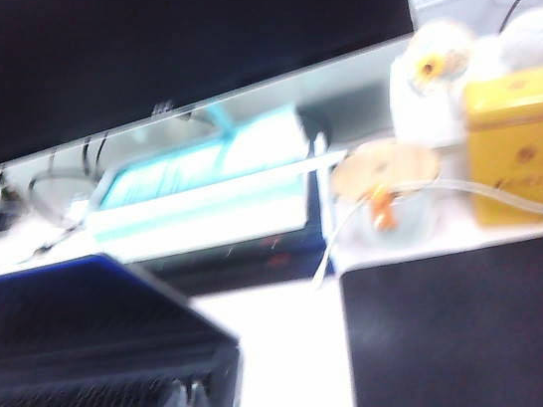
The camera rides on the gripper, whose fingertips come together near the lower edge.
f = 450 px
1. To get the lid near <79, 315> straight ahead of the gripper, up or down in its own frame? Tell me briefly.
It's down in the gripper's frame.
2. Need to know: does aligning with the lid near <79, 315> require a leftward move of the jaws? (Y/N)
Y.
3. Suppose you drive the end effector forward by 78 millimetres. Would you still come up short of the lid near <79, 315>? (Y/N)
Y.
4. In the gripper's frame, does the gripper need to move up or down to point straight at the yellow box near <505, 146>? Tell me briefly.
The gripper should go down.
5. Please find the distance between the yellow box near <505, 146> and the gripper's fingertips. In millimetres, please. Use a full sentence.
Measured at the fingertips, my distance to the yellow box near <505, 146> is 397 millimetres.
